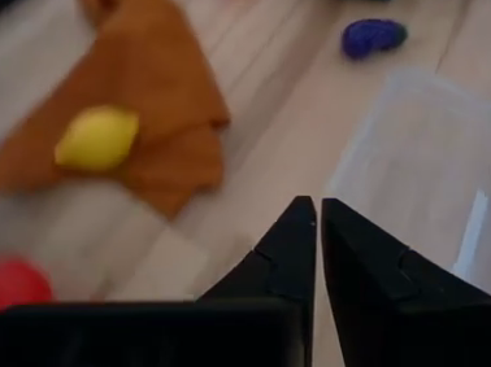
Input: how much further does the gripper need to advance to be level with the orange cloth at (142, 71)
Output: approximately 0.251 m
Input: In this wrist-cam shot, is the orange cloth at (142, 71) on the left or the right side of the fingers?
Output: left
